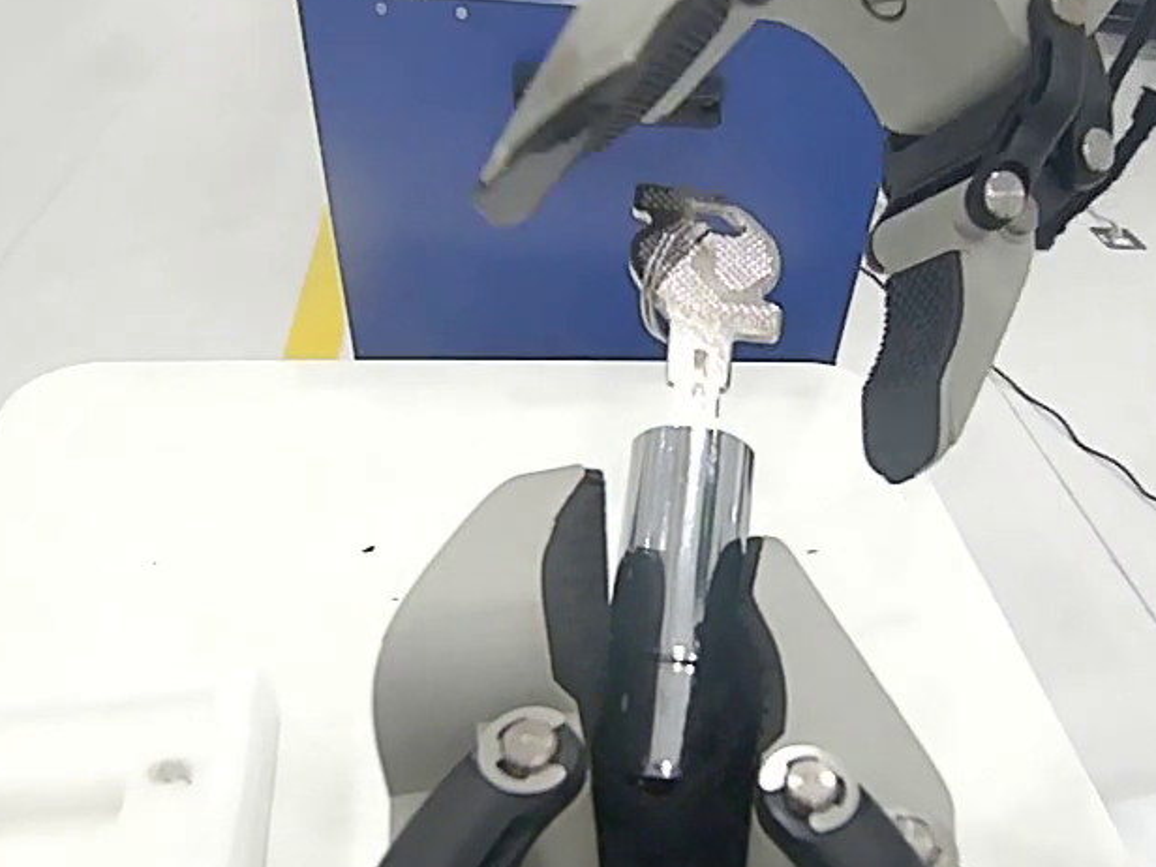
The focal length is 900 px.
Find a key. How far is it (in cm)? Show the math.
Location: (704, 263)
Opposite edges: (642, 300), (767, 296)
Apparent size = √((767 − 642)² + (300 − 296)²) = 125 px
Actual size ≈ 2.1 cm
Depth = focal length × actual size / apparent size = 900 × 2.1 / 125 = 15.1 cm
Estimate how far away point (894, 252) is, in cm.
19.5
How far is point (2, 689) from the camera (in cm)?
37.5
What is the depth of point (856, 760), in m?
0.09
